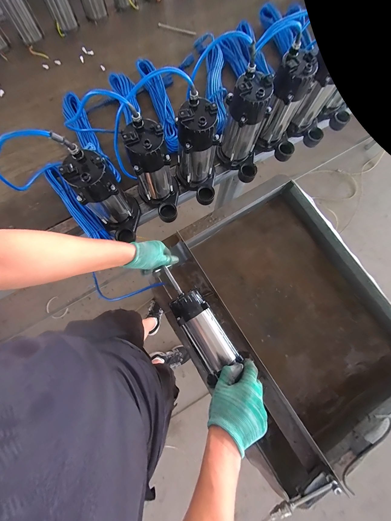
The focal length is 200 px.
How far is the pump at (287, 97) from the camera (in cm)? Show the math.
Endpoints: (301, 33), (267, 151)
True size ≈ 35.5 cm
Size in pixels = √((301 − 267)² + (151 − 33)²) = 123 px
Depth = focal length × true size / size in pixels = 200 × 35.5 / 123 = 57.7 cm
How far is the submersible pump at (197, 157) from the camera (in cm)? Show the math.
Endpoints: (198, 96), (198, 202)
True size ≈ 28.6 cm
Size in pixels = 202 − 96 = 106 px
Depth = focal length × true size / size in pixels = 200 × 28.6 / 106 = 54.0 cm
